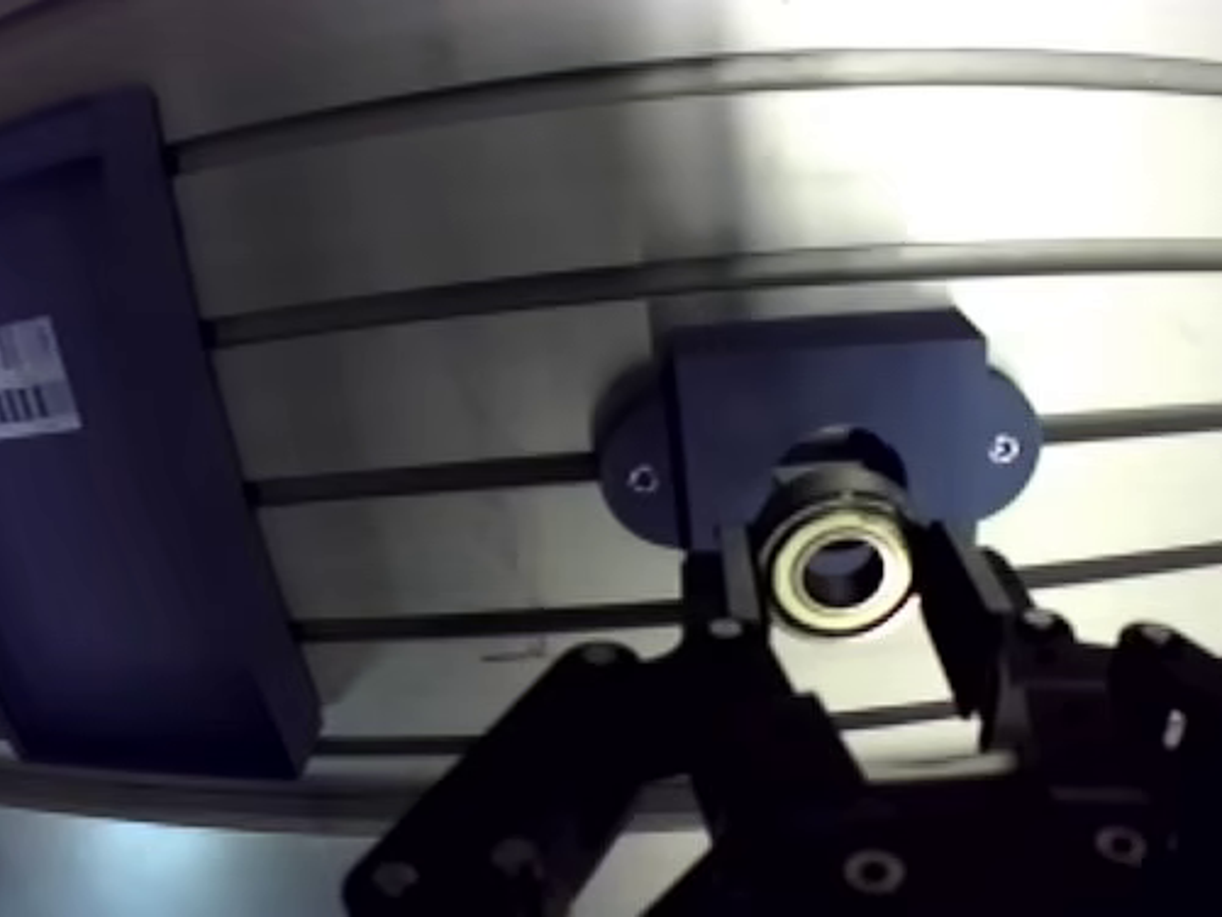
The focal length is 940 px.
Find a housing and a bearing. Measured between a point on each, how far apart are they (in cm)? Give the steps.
Housing: at (747, 403), depth ≈ 21.9 cm
Bearing: at (840, 567), depth ≈ 17.9 cm
Offset across the image ≈ 3.7 cm
Depth offset = 21.9 − 17.9 = 4.0 cm
Straight-line distance = √(offset across the image² + depth offset²) = √(3.7² + 4.0²) = 5.4 cm
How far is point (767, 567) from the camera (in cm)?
17.3
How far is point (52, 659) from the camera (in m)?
0.28
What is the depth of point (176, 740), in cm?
28.0
